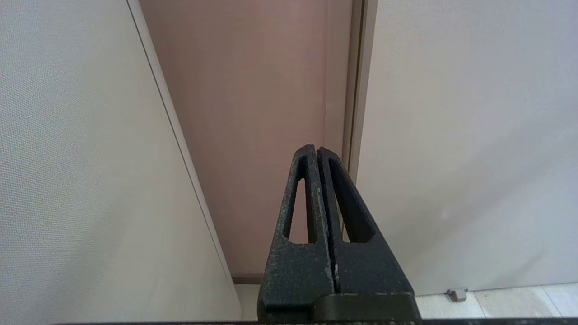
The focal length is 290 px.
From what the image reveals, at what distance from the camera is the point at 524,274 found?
0.775 metres

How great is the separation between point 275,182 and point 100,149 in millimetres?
427

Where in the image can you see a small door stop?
(456, 294)

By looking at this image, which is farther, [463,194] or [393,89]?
[463,194]

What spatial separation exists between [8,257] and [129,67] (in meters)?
0.202

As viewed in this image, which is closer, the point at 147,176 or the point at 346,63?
the point at 147,176

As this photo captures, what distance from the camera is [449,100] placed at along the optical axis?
0.454 m

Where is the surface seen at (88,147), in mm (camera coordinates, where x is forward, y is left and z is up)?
(241, 170, 17)

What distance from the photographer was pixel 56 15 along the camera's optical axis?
0.213 metres

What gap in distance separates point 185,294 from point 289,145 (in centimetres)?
32.6

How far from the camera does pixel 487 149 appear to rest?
0.512 meters

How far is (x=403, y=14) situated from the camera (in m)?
0.382

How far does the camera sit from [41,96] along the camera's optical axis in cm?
20.0

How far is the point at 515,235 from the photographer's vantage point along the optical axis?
0.667 m

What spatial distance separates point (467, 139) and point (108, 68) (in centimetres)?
52.6

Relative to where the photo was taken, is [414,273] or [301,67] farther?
[414,273]

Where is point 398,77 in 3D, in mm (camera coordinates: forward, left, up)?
(433, -157, 134)

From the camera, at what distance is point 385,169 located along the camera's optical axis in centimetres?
53.8
